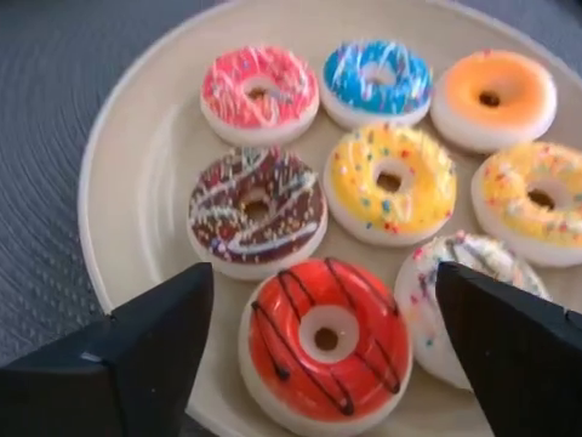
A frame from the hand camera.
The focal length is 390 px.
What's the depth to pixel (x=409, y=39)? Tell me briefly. The z-distance from the camera to pixel (x=409, y=39) is 19.3cm.
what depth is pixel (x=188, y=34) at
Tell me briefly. The range from the camera to pixel (x=188, y=34) is 16.7cm.
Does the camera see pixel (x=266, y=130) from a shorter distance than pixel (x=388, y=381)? No
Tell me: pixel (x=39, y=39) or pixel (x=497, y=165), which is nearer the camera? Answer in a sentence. When pixel (x=39, y=39) and pixel (x=497, y=165) are compared by distance to the camera, the closer is pixel (x=497, y=165).
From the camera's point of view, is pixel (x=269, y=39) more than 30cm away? No
